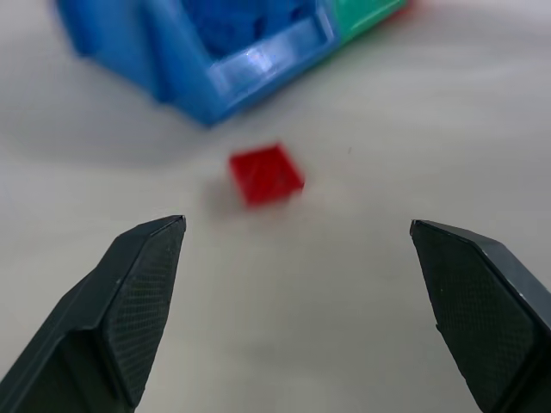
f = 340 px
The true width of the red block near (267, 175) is 3.3 cm.
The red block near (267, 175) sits 17.4 cm from the camera.
